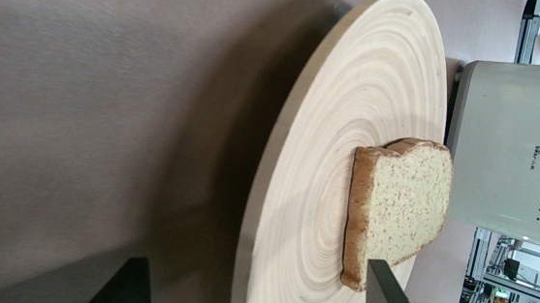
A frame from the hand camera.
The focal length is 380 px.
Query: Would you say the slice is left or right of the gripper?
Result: right
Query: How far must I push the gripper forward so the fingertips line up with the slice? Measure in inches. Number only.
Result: 5.9
